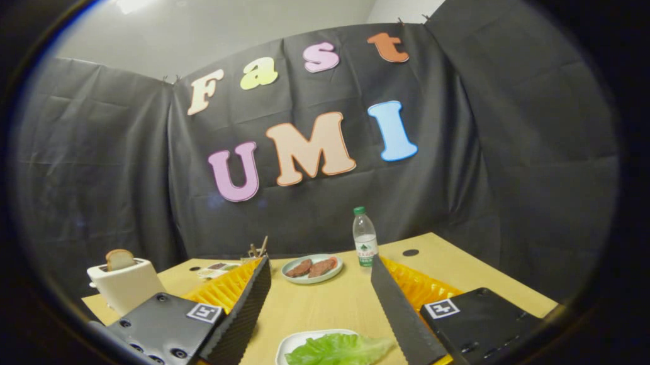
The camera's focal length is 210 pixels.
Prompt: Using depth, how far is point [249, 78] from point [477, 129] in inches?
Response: 52.0 inches

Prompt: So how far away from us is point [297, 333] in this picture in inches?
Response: 12.2 inches

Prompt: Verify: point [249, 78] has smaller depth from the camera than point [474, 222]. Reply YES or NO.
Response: NO

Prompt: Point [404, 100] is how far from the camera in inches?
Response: 35.8 inches

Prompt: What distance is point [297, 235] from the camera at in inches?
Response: 38.0 inches

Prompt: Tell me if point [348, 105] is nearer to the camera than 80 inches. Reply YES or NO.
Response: YES

